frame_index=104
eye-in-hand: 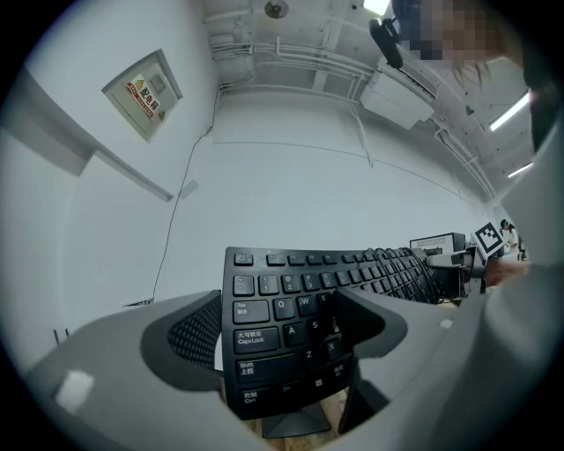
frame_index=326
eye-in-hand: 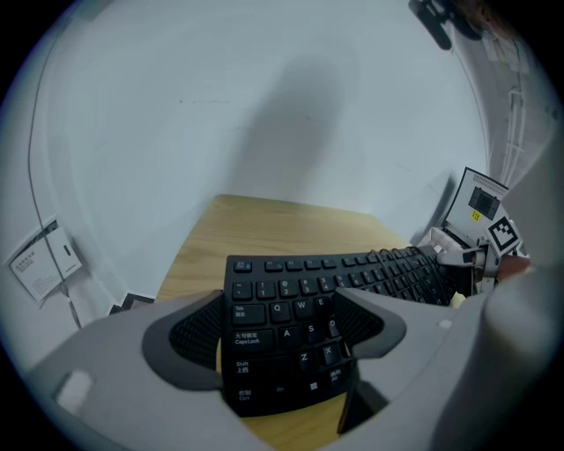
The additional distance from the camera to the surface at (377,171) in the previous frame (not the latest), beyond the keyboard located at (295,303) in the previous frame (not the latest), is 34cm.
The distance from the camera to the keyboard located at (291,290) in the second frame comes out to 10cm.
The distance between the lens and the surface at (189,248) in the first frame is 28cm.
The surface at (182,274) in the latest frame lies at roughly 14cm from the camera.
